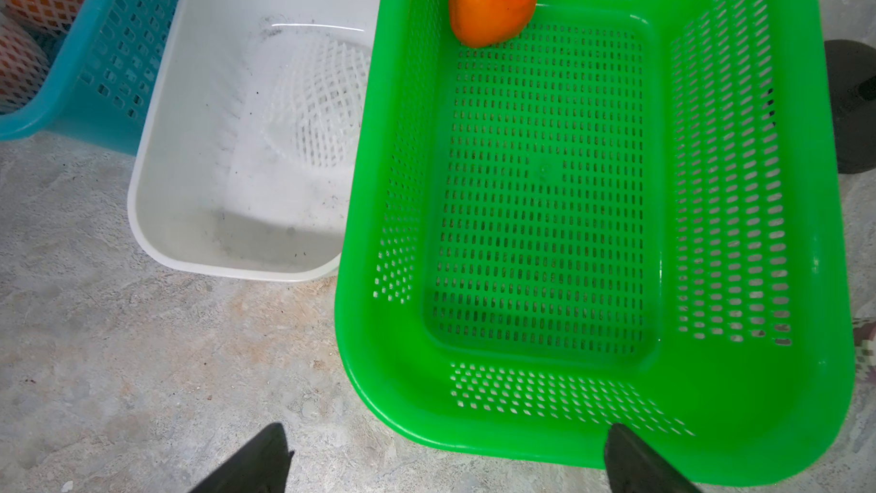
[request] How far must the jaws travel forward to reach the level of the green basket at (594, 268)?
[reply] 0.17 m
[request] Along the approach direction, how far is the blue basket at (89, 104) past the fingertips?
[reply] 0.16 m
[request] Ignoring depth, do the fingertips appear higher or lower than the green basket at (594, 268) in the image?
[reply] lower
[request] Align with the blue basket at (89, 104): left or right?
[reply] left
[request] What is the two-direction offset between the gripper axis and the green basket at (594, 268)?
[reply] right 0.12 m, then down 0.04 m
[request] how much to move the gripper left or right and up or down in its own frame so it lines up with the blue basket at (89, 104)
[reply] left 0.23 m, then up 0.08 m
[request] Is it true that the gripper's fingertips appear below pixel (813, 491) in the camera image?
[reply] no
